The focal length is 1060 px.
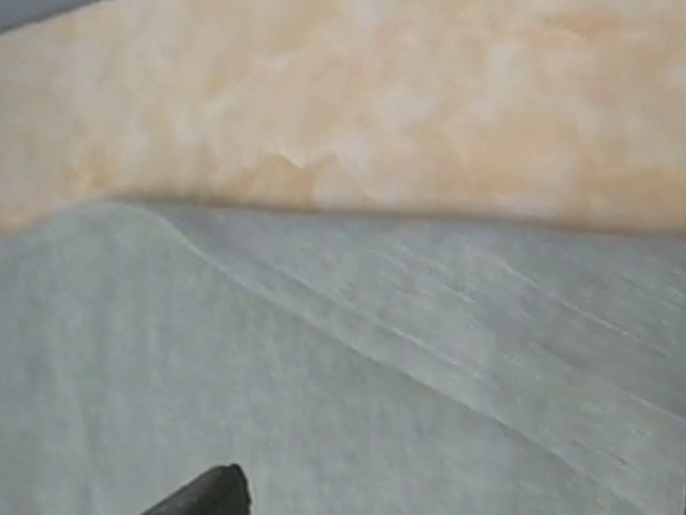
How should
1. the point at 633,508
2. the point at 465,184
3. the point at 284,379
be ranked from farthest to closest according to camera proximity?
the point at 284,379 > the point at 465,184 > the point at 633,508

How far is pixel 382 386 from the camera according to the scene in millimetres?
268

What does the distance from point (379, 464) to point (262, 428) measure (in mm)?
51

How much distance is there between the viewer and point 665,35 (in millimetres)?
215

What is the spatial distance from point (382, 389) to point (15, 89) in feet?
0.879

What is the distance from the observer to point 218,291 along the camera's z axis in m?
0.332

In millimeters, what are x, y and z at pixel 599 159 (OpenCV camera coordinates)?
(55, -21, 224)

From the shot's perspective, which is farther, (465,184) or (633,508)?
(465,184)

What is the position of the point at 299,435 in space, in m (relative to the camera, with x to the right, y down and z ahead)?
(-0.011, 0.049, 0.292)

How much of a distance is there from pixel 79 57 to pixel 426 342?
228mm

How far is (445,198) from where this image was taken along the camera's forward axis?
0.260 meters

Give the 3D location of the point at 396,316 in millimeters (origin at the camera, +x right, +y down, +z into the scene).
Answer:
(14, 15, 268)

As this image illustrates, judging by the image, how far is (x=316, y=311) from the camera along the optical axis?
0.964ft

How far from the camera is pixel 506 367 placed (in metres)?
0.237

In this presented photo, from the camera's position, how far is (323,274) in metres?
0.293

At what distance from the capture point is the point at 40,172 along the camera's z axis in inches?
17.36

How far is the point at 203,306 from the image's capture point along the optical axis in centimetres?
33.8

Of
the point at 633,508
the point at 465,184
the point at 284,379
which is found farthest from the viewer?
the point at 284,379

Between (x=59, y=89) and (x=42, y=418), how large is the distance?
0.128 m

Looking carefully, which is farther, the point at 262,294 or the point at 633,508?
the point at 262,294

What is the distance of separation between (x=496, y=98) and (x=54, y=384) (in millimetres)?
230

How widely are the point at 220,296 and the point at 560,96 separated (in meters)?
0.136
